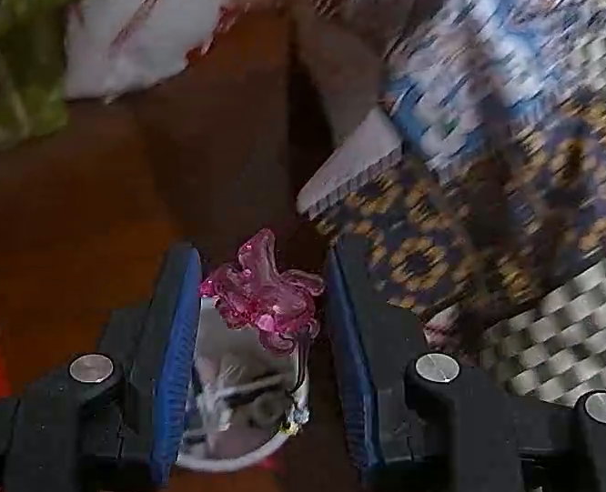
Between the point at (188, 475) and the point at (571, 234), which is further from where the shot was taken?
The point at (188, 475) is further.
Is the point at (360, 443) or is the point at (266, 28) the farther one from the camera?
The point at (266, 28) is deeper.
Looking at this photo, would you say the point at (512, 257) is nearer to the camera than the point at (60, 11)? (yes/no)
yes
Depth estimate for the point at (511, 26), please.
I'd say 35.5 centimetres.
